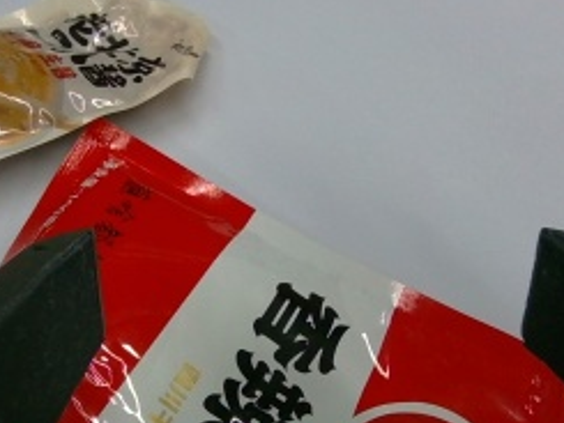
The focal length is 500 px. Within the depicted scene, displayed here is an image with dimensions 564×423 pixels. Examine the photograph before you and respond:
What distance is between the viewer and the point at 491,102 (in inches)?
9.73

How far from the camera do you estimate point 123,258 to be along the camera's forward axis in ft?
0.459

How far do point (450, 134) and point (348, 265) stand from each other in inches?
3.61

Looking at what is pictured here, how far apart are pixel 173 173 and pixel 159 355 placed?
0.068m

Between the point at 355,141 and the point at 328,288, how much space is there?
0.077 meters

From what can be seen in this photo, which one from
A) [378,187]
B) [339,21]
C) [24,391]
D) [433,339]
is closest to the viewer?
[24,391]

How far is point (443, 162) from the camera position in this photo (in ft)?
0.709

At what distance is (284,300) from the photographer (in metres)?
0.153

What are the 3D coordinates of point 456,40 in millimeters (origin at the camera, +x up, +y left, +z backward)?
(94, -96, -276)

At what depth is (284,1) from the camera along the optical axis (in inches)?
10.66

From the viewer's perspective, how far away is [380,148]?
0.703 ft

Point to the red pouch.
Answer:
(300,366)

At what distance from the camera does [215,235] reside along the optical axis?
0.520 feet

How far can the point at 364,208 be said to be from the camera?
19.3 centimetres

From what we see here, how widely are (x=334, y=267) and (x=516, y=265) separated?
0.072 meters

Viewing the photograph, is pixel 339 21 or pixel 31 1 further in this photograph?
pixel 339 21

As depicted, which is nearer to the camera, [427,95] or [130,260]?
[130,260]

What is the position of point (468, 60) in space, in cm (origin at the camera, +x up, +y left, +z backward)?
(7.9, -9.8, -26.6)
